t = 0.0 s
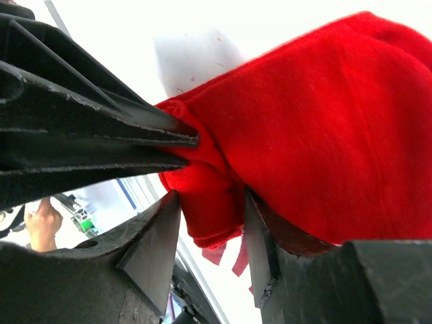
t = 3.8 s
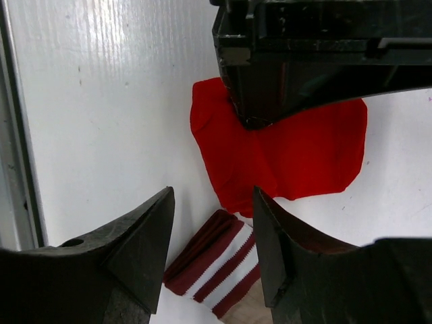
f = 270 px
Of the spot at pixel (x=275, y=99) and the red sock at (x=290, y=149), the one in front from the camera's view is the spot at pixel (x=275, y=99).
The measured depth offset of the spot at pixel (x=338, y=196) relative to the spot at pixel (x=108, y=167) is 32 millimetres.
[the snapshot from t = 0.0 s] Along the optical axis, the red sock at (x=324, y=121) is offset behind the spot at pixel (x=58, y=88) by 21 millimetres.
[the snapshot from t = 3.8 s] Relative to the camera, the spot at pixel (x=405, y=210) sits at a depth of 219 millimetres.
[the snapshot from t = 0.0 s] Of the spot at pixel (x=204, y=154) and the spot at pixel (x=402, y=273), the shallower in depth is the spot at pixel (x=402, y=273).
